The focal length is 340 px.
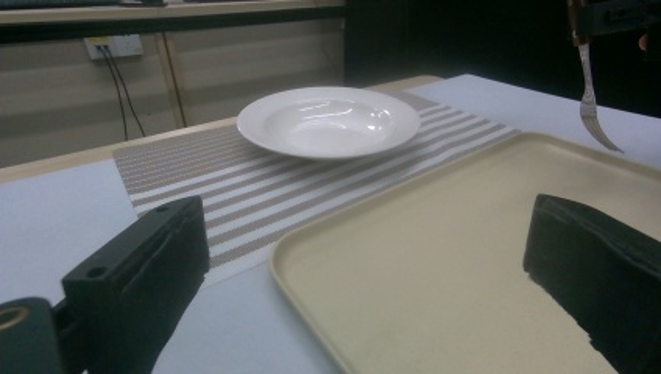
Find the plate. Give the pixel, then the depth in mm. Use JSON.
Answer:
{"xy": [329, 122], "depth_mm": 452}

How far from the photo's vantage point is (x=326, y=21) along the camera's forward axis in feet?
5.60

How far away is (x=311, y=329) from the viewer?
192 millimetres

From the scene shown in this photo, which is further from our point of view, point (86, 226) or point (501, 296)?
point (86, 226)

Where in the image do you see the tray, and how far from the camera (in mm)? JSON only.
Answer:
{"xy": [468, 257], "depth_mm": 250}

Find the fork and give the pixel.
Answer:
[591, 102]

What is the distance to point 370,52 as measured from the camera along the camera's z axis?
5.029 ft

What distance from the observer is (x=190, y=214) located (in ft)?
0.27

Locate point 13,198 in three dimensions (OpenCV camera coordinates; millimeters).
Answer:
(-297, 11, 315)

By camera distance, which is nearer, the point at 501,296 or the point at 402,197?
the point at 501,296

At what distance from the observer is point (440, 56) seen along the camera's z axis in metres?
1.31

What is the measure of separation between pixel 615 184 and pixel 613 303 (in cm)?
35.1

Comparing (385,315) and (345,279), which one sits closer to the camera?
(385,315)

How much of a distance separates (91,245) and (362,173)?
24.6 cm

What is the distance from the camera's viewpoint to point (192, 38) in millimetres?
1360

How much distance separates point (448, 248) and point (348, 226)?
79mm

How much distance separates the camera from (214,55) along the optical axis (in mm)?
1440

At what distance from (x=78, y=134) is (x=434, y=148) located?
1328 mm

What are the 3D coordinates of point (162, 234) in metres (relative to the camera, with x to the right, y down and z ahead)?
(-0.035, 0.010, 0.071)

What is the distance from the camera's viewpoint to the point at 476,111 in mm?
512
